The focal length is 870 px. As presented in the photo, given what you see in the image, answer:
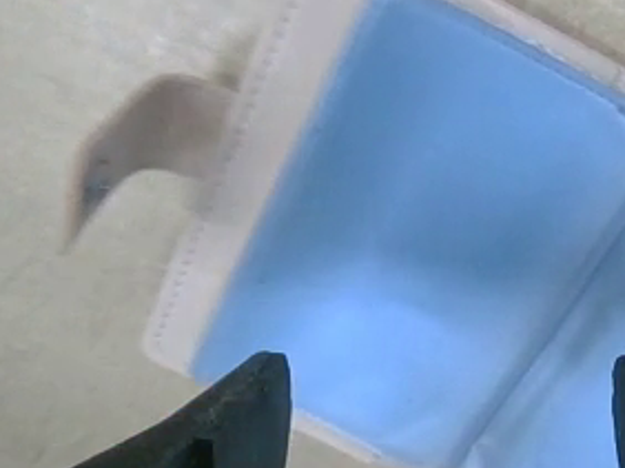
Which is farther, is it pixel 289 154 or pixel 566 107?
pixel 289 154

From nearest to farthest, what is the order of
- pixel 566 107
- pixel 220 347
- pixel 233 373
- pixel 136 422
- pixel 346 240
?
pixel 233 373 < pixel 566 107 < pixel 346 240 < pixel 220 347 < pixel 136 422

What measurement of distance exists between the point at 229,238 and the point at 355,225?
3.3cm

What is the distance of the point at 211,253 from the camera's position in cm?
20.0

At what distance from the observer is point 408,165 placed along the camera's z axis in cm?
17.0

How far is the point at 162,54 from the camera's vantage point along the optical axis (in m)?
0.185

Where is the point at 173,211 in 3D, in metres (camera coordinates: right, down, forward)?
(-0.030, -0.005, 0.199)

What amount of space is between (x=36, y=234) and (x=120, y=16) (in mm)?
58

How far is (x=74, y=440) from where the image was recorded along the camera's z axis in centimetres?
23.7

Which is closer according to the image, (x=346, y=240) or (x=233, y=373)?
(x=233, y=373)

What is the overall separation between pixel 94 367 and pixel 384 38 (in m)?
0.114

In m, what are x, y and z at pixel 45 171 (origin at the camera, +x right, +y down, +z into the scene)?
(-0.058, -0.013, 0.206)

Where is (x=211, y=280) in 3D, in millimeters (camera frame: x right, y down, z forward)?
(-22, 11, 203)

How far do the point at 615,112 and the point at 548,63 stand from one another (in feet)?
0.051

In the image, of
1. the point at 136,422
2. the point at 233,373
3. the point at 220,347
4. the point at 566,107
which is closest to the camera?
the point at 233,373

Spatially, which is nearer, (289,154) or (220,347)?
(289,154)

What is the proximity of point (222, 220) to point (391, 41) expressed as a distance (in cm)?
5.8

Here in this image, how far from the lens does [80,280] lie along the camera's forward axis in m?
0.215

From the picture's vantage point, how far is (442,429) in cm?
19.6

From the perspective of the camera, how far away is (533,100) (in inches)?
6.28

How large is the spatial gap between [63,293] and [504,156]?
0.371 feet

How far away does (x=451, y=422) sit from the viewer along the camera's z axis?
0.638ft

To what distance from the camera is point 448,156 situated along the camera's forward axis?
16.7cm
